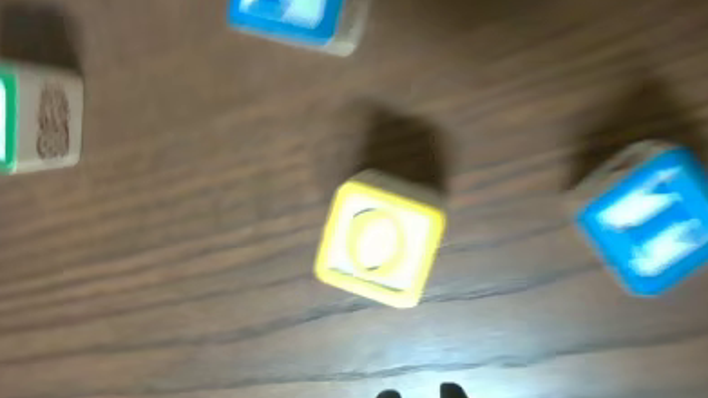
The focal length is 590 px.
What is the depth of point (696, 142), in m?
0.177
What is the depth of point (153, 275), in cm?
20.9
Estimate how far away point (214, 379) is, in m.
0.214
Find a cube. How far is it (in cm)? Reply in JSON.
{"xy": [388, 219], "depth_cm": 16.3}
